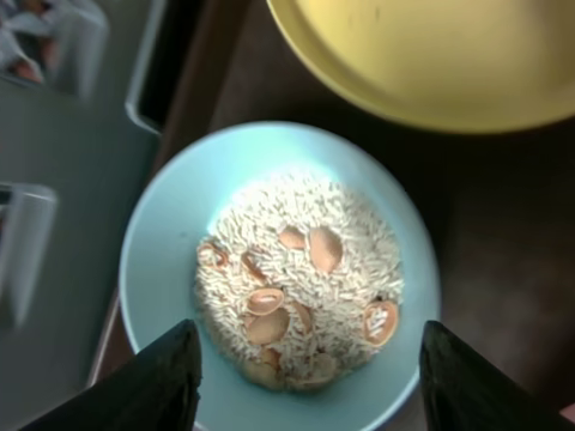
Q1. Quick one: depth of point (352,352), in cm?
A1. 16.4 cm

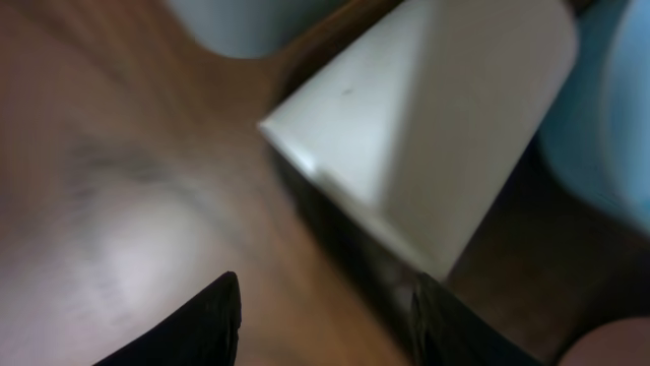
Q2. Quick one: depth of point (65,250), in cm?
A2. 14.9 cm

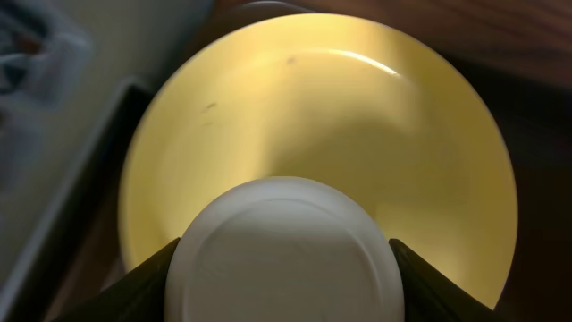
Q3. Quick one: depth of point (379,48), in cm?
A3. 15.2 cm

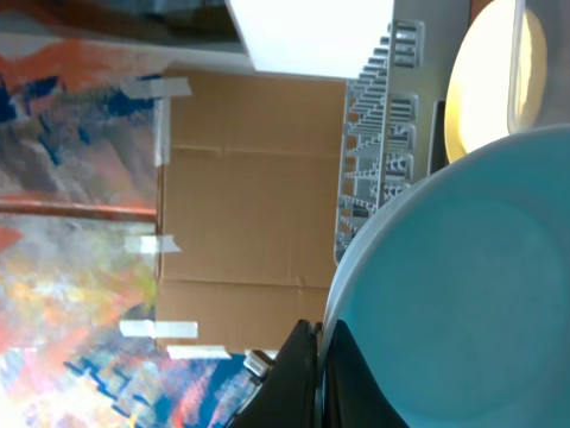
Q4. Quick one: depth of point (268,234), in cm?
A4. 112.0 cm

